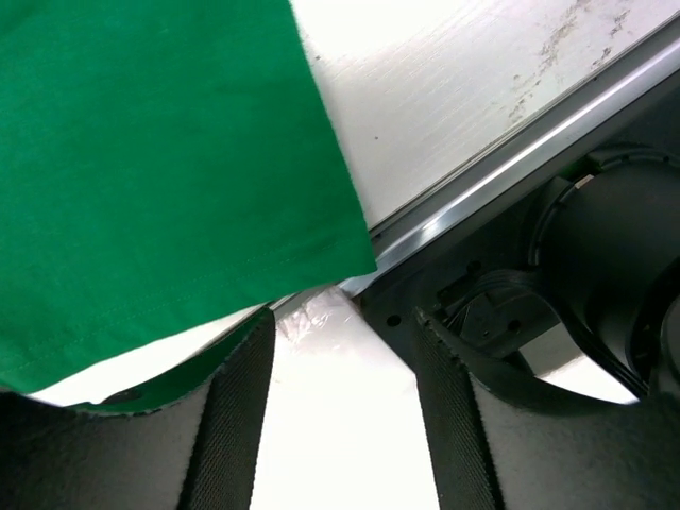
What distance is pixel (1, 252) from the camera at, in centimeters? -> 15.2 centimeters.
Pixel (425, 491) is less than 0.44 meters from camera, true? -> Yes.
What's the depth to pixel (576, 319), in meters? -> 0.148 meters.
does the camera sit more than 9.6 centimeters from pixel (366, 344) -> Yes.
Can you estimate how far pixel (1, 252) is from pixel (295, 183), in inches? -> 4.4 inches.
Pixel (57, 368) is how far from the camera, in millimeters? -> 175 millimeters.
